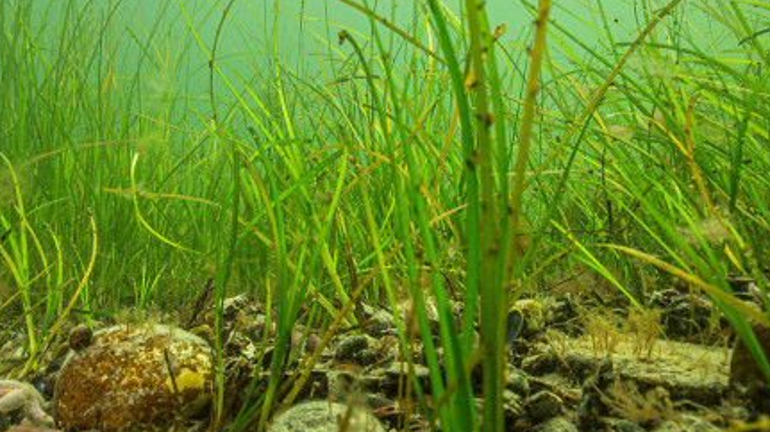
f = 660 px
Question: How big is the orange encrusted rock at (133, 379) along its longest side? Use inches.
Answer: 4.9

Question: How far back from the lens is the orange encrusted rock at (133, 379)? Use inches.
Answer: 20.3

